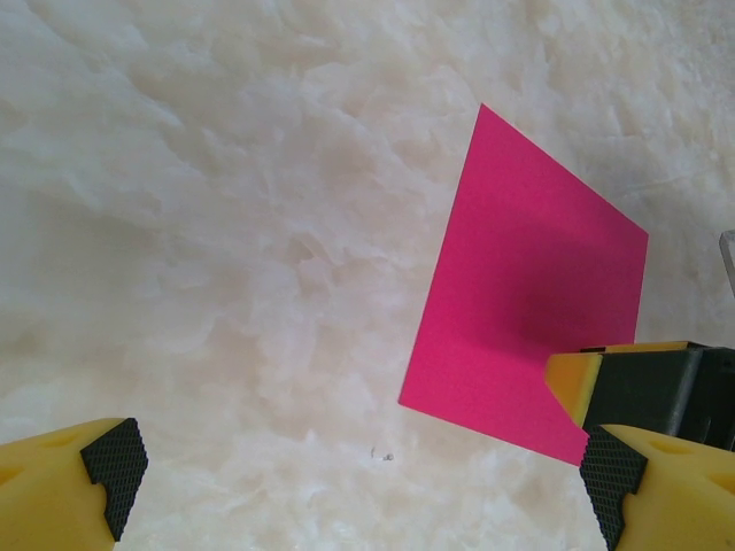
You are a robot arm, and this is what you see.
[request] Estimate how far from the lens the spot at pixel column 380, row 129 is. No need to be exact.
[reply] 24 centimetres
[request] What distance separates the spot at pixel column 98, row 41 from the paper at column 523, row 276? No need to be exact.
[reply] 25 centimetres
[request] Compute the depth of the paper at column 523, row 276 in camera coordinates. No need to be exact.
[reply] 28 centimetres
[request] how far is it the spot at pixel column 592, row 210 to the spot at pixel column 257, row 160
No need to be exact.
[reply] 25 centimetres
